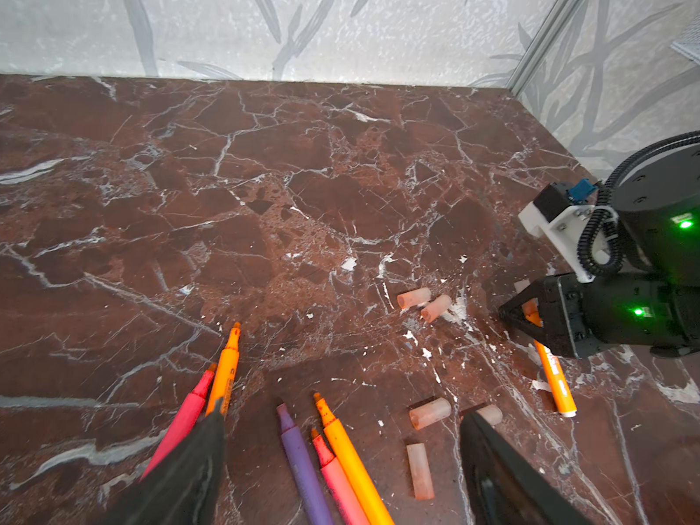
the surface at (31, 98) depth from viewpoint (cm) = 37
true distance the pink-red pen near (334, 473) to the surface at (528, 395) (cm) = 22
the capped orange pen near (553, 377) or the surface at (545, 50) farther away = surface at (545, 50)
point-to-point distance the capped orange pen near (553, 377)–the purple pen near (302, 458) (cm) = 26
shallower of the purple pen near (302, 458) and the surface at (68, 248) = purple pen near (302, 458)
the pink-red pen near (334, 473) z-depth (cm) = 23
direct distance the surface at (545, 50)–the surface at (644, 32) (cm) = 18
